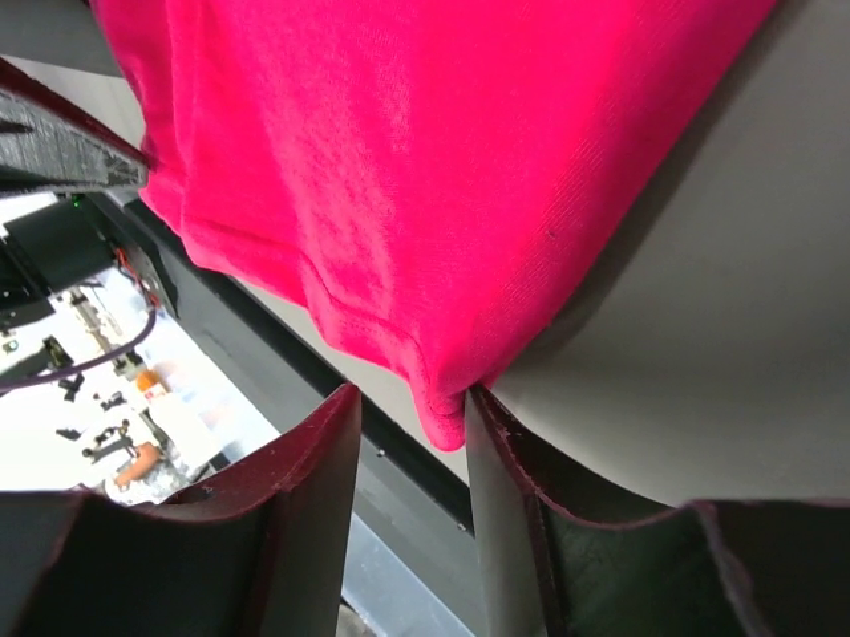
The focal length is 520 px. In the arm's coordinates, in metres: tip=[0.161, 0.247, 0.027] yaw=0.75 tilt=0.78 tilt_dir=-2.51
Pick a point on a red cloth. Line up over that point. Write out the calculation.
Red cloth: pixel (417, 166)
Where the gripper would land: (421, 385)
Error right in the image ≈ -0.009 m
Error up in the image ≈ 0.063 m
Image right, in the arm's axes = (cos(yaw), sin(yaw)) = (cos(0.75), sin(0.75)) = (0.732, 0.682)
Image up, in the arm's axes = (-sin(yaw), cos(yaw)) = (-0.682, 0.732)
Move = error right · image right + error up · image up = -0.009 · (0.732, 0.682) + 0.063 · (-0.682, 0.732) = (-0.050, 0.040) m
Goal = tip + move = (0.161, 0.247) + (-0.050, 0.040) = (0.111, 0.287) m
Distance to move = √((-0.050)² + 0.040²) = 0.064 m
Lined up already (within 0.02 m)? 0.064 ≥ 0.02, so no
